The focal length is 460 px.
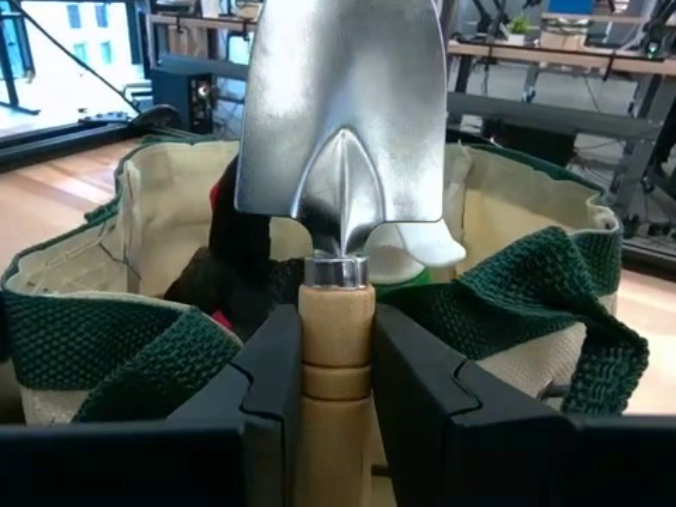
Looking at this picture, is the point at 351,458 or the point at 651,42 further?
the point at 651,42

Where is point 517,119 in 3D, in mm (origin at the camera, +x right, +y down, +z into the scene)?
(998, -754, 2646)

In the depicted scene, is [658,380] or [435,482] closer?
[435,482]

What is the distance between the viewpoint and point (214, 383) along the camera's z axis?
0.220ft

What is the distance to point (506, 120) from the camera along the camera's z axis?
2669 mm

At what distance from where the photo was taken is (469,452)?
6.2 cm

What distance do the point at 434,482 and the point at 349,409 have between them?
0.94 inches

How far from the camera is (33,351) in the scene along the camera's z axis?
9.7cm

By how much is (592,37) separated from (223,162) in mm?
3569

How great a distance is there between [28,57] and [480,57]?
3.667 meters

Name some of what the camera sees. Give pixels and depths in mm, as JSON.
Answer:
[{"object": "silver metal trowel", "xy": [340, 113], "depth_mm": 97}]

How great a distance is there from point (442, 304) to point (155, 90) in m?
3.829

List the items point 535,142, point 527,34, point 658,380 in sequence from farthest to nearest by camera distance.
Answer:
1. point 527,34
2. point 535,142
3. point 658,380

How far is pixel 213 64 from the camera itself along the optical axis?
347.9 cm

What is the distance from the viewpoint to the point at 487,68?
3.193 meters

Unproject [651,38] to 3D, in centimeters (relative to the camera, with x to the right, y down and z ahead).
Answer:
(181.5, -125.0, 279.9)

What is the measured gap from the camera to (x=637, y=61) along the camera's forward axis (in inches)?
98.33

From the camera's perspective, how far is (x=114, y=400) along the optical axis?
0.091 meters
